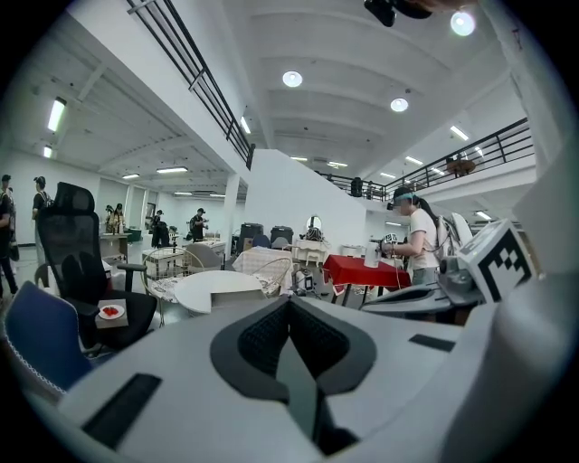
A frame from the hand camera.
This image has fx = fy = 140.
Tell me how far it is between pixel (288,147) and the table at (213,287).
(a) 8.1 meters
(b) 1.0 meters
(c) 2.0 meters
(d) 4.1 meters
=> a
What is the Euclidean distance between pixel (346,174) and pixel (213,214)?
(a) 8.3 meters
(b) 12.5 meters
=> a
In this image, which is closer: pixel (199,144) or the table at (213,287)?
(a) the table at (213,287)
(b) pixel (199,144)
=> a
Nearer to camera: pixel (252,234), or pixel (165,256)?
(a) pixel (252,234)
(b) pixel (165,256)
=> b
Can you see whether pixel (336,222) or pixel (213,214) is farther from the camera?
(a) pixel (213,214)
(b) pixel (336,222)
=> a
From the camera, how far is pixel (346,174)?
(a) 5.0 meters
(b) 1.8 meters
(c) 3.0 meters
(d) 8.3 meters
=> d
